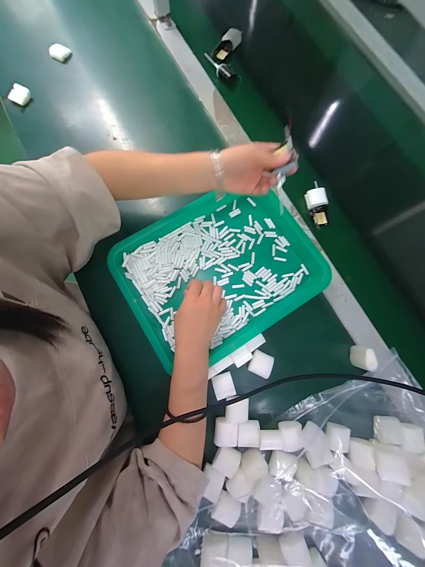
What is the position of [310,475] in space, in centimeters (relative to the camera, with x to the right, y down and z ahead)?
(14.4, 28.1, 28.0)

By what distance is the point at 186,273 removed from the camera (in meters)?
0.354

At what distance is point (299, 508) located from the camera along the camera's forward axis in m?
0.279

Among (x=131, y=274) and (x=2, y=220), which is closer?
(x=2, y=220)

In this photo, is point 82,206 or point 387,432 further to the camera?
point 387,432

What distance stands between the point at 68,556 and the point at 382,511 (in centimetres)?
39.5

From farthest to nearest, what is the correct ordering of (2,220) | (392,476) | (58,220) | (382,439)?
(382,439) → (392,476) → (58,220) → (2,220)

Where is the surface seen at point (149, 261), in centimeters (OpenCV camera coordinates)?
(-11.6, -4.0, 35.0)

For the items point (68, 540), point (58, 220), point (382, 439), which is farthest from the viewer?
point (382, 439)

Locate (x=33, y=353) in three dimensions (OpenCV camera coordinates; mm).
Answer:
(-174, 68, 186)

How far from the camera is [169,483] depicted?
23.2 centimetres

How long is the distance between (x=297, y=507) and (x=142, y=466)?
0.238 metres

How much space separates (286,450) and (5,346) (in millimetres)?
374

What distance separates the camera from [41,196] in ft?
0.731

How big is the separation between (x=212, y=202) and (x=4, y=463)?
1.308 ft

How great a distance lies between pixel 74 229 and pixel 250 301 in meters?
0.301

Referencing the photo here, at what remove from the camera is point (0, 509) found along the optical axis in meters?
0.129

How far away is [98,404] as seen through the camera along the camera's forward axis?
0.230m

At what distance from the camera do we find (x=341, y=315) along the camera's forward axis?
0.354 meters

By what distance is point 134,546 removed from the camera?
18.0 centimetres

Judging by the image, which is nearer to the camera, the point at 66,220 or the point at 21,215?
the point at 21,215

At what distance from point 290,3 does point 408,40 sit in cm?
35.5

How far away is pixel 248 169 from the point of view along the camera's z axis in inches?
10.42
